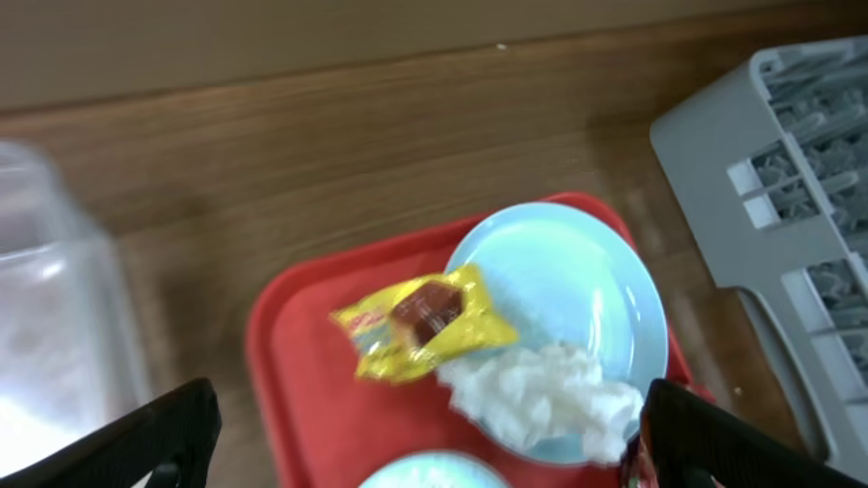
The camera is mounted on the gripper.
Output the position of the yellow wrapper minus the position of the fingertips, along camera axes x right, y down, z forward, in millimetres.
(-3, 8, 153)
